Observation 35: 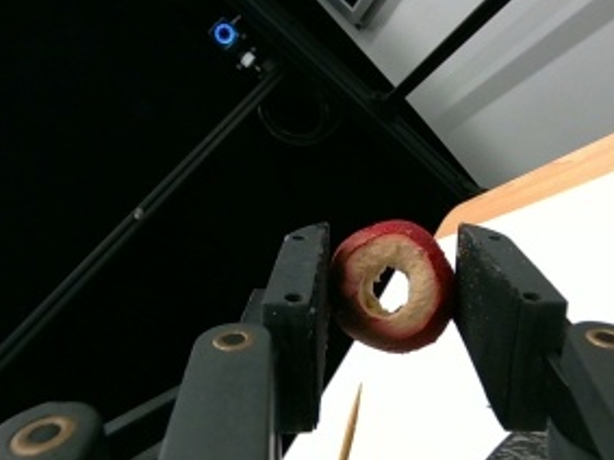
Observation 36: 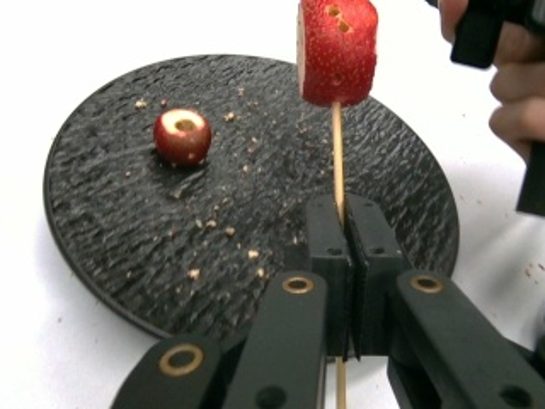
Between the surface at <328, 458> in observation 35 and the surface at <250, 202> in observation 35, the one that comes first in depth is the surface at <328, 458> in observation 35.
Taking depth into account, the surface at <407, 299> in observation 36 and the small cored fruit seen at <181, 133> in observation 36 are 0.15 m apart.
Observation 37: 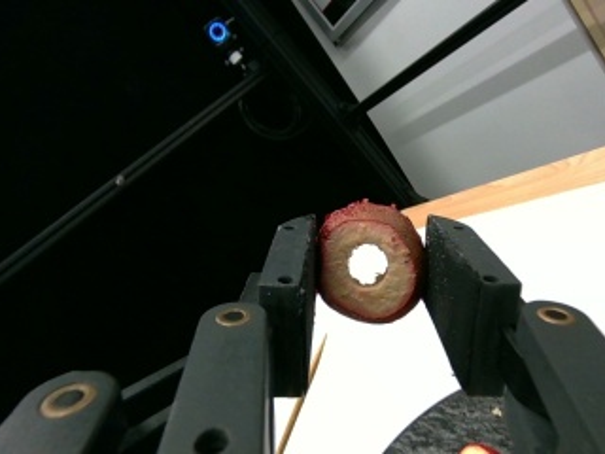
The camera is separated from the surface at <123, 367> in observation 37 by 1.28 m.
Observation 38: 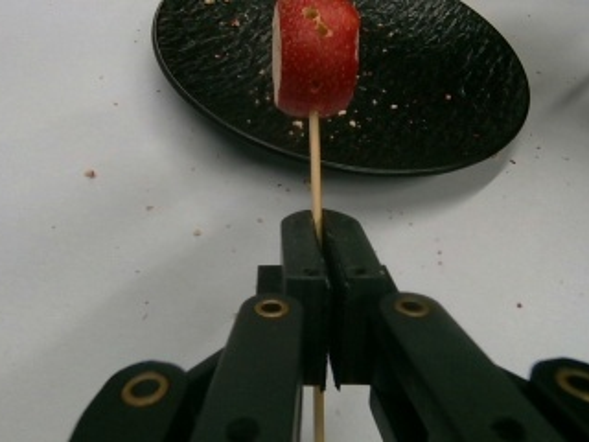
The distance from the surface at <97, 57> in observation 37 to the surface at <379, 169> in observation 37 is 1.03 m.
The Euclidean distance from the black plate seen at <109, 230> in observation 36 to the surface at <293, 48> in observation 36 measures 0.24 m.
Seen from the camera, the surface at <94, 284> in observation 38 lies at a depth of 0.14 m.
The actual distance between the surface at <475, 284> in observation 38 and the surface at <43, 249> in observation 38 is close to 0.17 m.
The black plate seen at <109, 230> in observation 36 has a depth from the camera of 0.16 m.
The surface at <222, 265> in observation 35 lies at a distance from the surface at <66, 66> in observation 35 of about 0.71 m.
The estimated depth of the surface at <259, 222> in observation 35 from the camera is 1.52 m.
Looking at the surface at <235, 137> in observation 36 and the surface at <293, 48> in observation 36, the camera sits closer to the surface at <235, 137> in observation 36.
